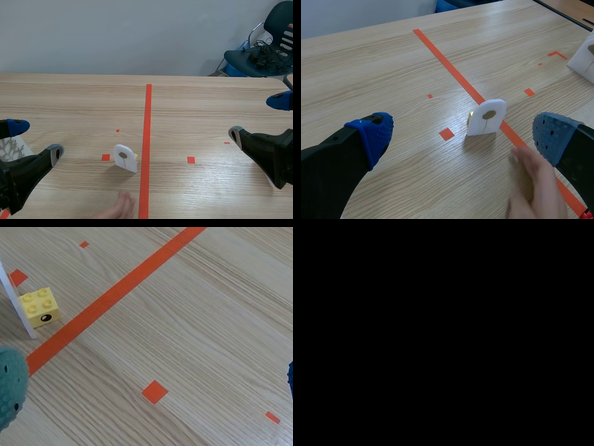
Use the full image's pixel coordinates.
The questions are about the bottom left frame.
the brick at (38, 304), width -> 3.5 cm
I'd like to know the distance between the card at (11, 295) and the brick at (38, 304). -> 2.7 cm
